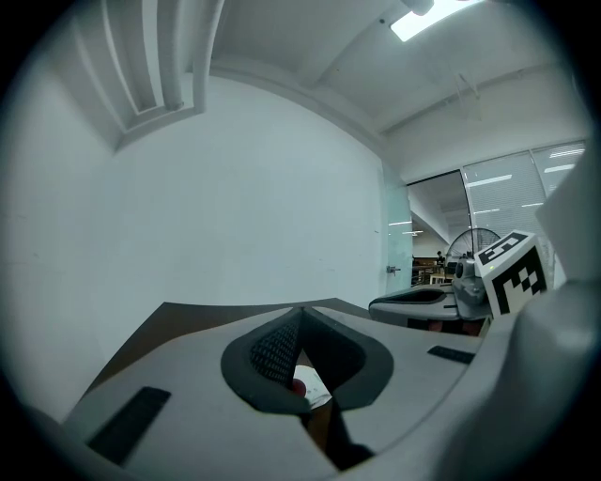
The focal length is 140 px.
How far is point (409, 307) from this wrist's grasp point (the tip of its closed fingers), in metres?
0.10

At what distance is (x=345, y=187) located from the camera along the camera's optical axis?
4.692 ft

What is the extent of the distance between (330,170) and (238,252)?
1145mm

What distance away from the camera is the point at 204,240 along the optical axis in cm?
75.4

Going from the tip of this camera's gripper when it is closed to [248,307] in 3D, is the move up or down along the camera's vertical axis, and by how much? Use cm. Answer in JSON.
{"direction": "down", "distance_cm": 36.6}

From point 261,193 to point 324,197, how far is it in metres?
0.58

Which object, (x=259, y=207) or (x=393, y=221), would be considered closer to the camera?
(x=259, y=207)

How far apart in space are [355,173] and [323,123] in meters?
0.71

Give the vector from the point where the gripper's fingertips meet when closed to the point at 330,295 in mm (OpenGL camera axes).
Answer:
(241, -447, -1103)

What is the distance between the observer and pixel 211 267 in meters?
0.76

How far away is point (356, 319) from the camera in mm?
79

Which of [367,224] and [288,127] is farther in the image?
[367,224]

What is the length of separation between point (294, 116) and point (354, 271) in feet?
5.67

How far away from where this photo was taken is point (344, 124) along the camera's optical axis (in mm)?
1978

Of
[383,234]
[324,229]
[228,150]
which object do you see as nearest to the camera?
[228,150]

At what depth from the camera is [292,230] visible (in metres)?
1.07

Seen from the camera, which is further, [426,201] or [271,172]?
[426,201]

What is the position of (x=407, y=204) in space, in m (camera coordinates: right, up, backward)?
(1.915, 0.652, -2.217)

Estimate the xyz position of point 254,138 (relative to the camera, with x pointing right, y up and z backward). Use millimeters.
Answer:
(-374, 802, -953)

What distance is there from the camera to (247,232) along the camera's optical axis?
893 mm

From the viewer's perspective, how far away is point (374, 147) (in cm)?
238.4

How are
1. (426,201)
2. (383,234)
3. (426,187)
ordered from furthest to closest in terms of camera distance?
(426,201)
(426,187)
(383,234)

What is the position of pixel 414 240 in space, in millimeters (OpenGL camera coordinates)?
(4354, -6, -4678)

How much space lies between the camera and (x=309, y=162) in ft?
3.97

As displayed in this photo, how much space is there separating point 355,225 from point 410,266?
62.44 inches

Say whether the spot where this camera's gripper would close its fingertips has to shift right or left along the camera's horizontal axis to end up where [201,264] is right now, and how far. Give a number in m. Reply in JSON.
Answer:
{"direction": "left", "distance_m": 0.607}

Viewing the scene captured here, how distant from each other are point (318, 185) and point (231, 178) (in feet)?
2.43
